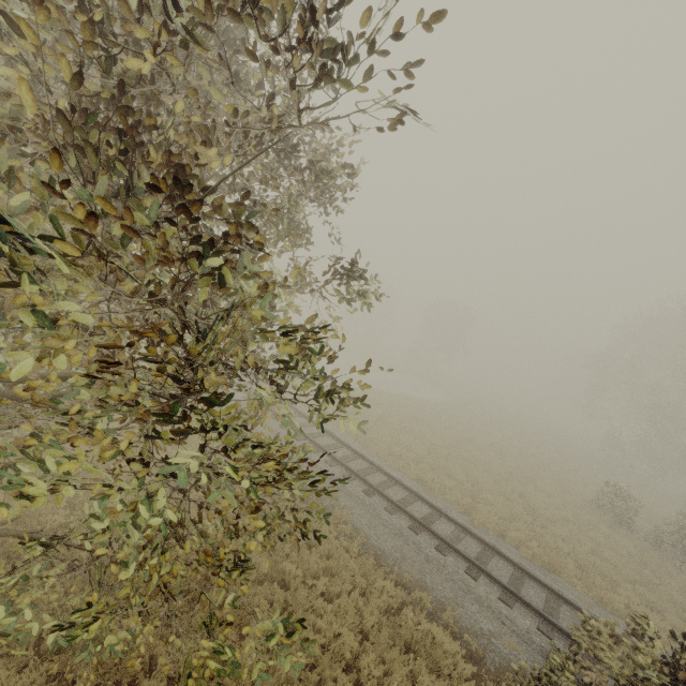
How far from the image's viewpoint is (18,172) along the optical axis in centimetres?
257

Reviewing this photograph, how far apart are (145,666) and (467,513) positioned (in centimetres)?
1228

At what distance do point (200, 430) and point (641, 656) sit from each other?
7.99 meters

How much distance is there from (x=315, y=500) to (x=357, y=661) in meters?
4.77

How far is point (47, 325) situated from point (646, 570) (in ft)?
68.9

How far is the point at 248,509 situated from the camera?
8.99ft

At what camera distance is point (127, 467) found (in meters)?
9.94

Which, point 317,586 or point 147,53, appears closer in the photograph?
point 147,53

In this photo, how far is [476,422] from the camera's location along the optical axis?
30.7m

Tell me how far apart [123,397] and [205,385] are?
49cm

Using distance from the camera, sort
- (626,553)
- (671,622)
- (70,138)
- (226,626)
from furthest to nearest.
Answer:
1. (626,553)
2. (671,622)
3. (226,626)
4. (70,138)

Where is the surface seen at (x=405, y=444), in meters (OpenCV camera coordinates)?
(3.54, 5.71, 19.34)

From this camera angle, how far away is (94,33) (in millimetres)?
2035

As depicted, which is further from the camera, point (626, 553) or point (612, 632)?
point (626, 553)

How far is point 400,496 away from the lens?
13.0m

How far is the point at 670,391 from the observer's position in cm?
2725

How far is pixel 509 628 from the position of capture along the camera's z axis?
344 inches

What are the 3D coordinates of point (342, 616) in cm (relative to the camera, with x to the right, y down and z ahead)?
(-1, 604, 757)

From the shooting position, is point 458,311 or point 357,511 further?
point 458,311

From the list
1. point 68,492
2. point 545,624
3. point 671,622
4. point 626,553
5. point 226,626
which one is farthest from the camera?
point 626,553
